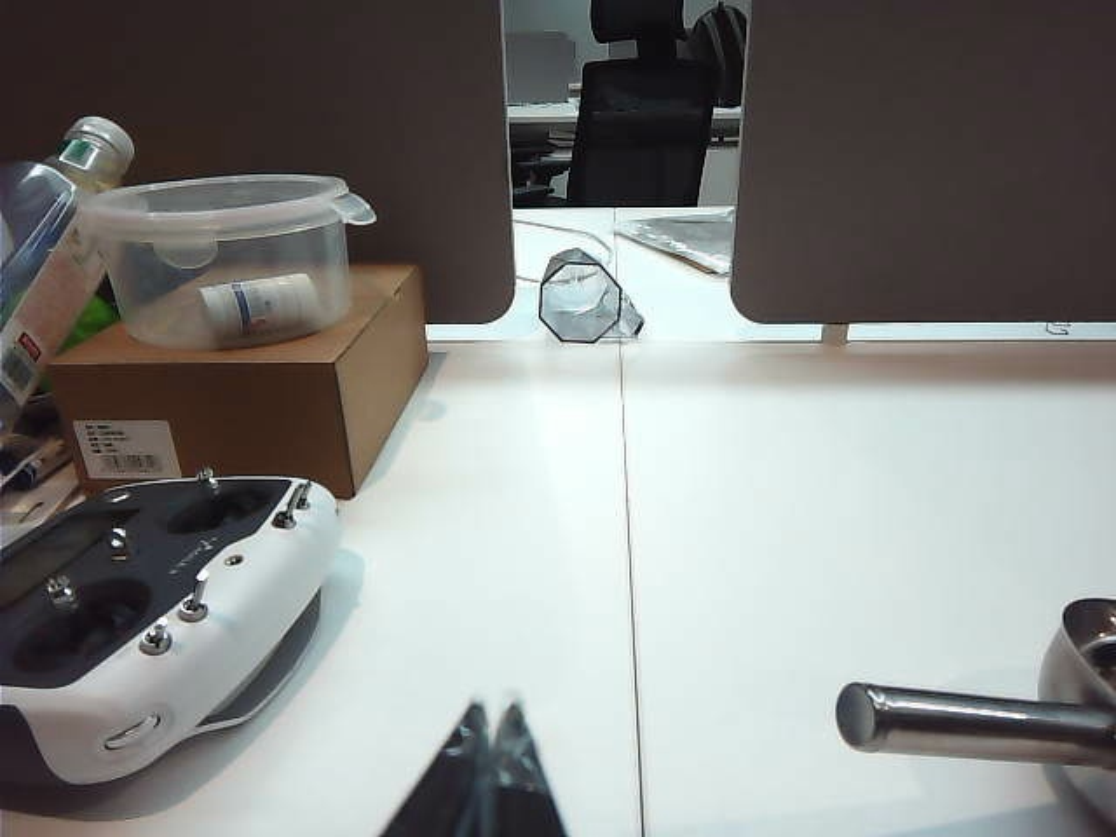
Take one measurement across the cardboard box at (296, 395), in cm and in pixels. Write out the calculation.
Real size ≈ 26.9 cm
Endpoints: (74, 450), (426, 363)
Apparent size = sqrt((426 - 74)^2 + (450 - 363)^2) = 363 px
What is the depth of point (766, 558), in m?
0.437
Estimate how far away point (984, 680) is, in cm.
35.1
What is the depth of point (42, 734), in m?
0.267
